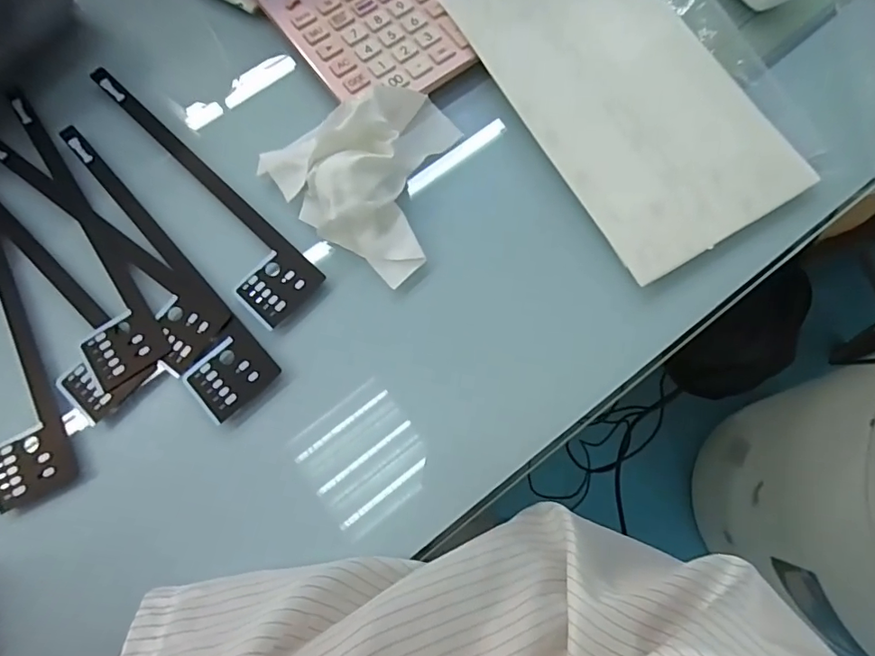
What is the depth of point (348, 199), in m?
0.279
